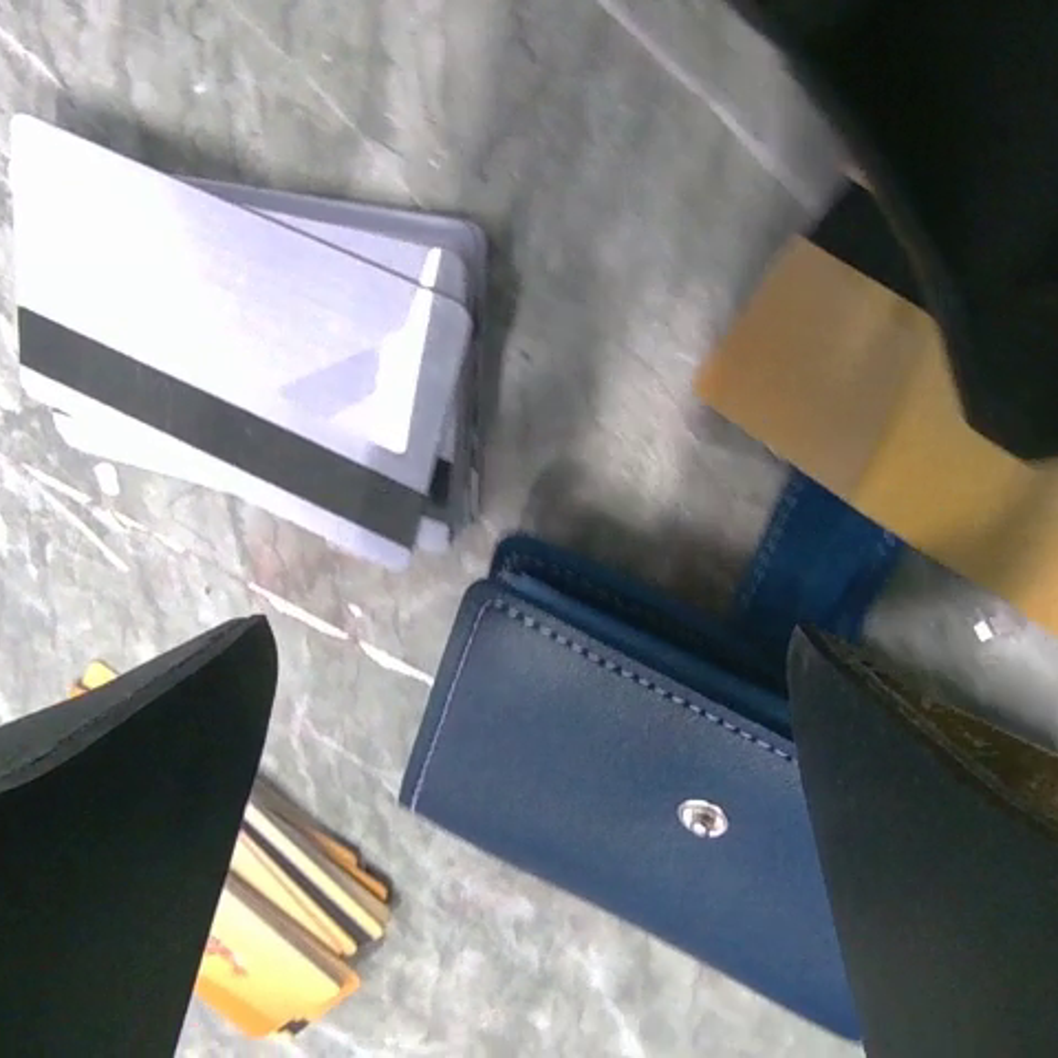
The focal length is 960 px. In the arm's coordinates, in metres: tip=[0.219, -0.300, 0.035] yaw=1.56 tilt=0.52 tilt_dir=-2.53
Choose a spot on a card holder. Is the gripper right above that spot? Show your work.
Card holder: at (605, 770)
Going straight down, the gripper lands at: (547, 616)
Offset right in the image ≈ 0.010 m
Offset up in the image ≈ -0.029 m
Image right, in the arm's axes = (cos(yaw), sin(yaw)) = (cos(1.56), sin(1.56)) = (0.011, 1.000)
Image up, in the arm's axes = (-sin(yaw), cos(yaw)) = (-1.000, 0.011)
Move = offset right × image right + offset up × image up = 0.010 × (0.011, 1.000) + (-0.029) × (-1.000, 0.011) = (0.029, 0.010) m
Goal = tip + move = (0.219, -0.300) + (0.029, 0.010) = (0.248, -0.290) m
Distance to move = √(0.029² + 0.010²) = 0.031 m
Lined up (within 0.02 m)? 0.031 ≥ 0.02, so no
